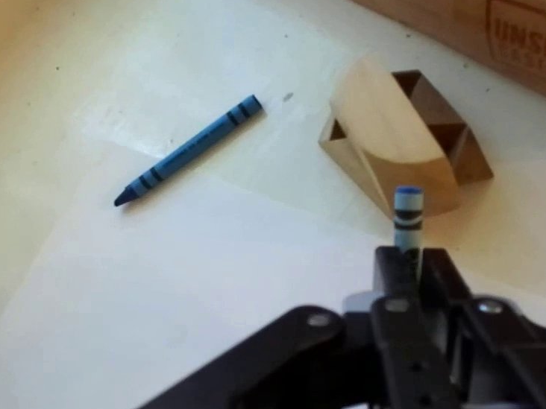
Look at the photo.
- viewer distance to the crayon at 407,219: 0.153 meters.
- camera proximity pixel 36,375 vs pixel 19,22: Pixel 36,375.
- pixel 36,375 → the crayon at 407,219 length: 0.191 meters.
